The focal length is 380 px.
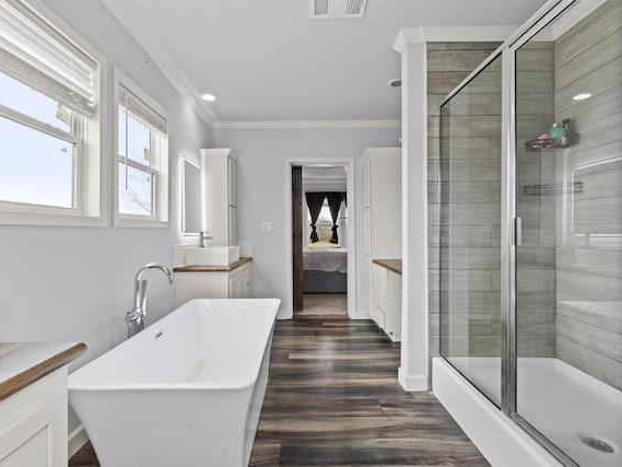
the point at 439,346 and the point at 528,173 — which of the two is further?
the point at 439,346

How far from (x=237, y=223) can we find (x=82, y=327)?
279 cm

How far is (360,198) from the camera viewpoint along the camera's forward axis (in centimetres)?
460

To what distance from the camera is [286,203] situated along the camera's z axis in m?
4.59

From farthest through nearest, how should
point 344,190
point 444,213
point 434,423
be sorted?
point 344,190, point 444,213, point 434,423

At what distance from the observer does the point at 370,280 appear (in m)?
4.34

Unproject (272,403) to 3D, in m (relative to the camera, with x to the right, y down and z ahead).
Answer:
(-0.24, 1.06, 2.35)

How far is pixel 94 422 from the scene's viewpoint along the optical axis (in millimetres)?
1327

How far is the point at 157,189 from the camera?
3.01m

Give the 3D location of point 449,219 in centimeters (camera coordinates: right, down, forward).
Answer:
(92, -9, 253)

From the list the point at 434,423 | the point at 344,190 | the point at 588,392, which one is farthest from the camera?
the point at 344,190

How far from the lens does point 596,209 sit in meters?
1.61

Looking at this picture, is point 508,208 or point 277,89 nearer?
point 508,208

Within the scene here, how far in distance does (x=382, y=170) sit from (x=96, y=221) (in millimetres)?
2934

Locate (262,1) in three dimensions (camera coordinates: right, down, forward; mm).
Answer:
(-282, -1351, 2185)

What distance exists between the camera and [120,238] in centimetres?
229

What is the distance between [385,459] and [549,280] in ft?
3.83

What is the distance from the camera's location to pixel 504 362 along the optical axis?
1872mm

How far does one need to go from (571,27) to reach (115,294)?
103 inches

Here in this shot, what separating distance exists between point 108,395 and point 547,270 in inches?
77.1

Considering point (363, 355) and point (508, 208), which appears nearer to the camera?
point (508, 208)

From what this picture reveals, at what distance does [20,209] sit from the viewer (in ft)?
5.09

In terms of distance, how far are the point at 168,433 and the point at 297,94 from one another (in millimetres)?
3119
